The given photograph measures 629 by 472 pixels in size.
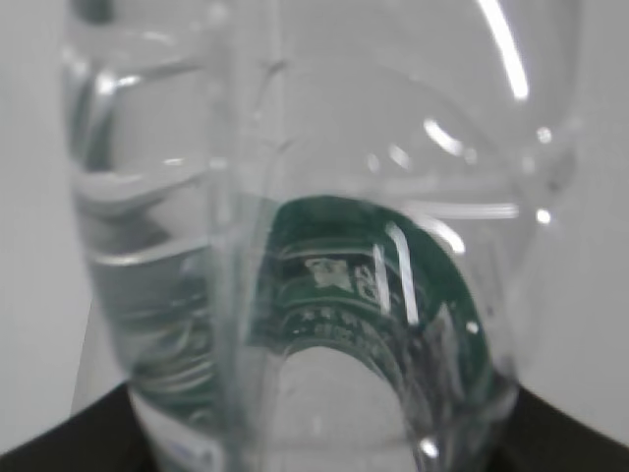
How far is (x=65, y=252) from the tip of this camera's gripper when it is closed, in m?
0.30

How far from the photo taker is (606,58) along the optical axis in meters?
0.33

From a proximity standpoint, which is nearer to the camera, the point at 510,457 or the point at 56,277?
the point at 510,457

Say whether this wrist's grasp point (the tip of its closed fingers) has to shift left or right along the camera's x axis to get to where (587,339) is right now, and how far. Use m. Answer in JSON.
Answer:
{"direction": "right", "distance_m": 0.179}

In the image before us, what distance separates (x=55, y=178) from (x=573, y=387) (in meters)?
0.38

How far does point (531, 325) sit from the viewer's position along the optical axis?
0.32m

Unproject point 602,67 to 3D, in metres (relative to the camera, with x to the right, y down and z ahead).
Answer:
(0.192, -0.101, 0.327)

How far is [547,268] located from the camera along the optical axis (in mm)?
326

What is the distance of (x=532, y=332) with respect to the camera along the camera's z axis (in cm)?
32.4

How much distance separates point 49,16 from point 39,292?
18.8cm

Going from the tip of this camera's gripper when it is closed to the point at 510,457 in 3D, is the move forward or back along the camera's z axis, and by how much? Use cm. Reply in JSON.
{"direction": "back", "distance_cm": 6.1}

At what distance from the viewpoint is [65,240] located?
14.19 inches

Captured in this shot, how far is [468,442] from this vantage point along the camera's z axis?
7.3 cm

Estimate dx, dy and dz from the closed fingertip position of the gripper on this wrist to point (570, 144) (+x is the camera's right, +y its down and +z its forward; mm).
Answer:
(173, -76, 209)

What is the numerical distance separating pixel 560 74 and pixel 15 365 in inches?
15.72

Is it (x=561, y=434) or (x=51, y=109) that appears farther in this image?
(x=51, y=109)

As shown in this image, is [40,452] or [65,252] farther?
[65,252]

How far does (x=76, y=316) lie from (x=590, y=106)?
1.327ft

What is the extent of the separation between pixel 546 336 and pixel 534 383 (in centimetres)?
3.3

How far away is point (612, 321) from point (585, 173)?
0.10m

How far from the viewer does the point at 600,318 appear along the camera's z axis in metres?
0.32

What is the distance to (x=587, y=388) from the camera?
0.32 metres

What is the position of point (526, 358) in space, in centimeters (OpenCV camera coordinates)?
(14.0, 9.4, 32.4)

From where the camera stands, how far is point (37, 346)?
12.81 inches

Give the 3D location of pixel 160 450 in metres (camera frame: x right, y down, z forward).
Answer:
(-0.022, 0.032, 0.067)
